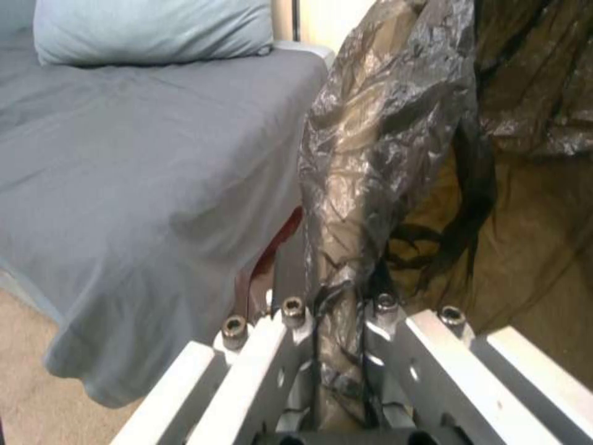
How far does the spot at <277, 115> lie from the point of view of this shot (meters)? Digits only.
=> 0.580
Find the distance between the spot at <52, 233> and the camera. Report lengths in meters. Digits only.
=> 0.338
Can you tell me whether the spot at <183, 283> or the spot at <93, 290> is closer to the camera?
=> spot at <93, 290>
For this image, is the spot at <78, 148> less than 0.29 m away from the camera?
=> no
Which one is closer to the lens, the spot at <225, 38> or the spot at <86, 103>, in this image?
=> spot at <86, 103>
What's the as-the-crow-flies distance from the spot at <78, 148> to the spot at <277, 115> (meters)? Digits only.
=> 0.333
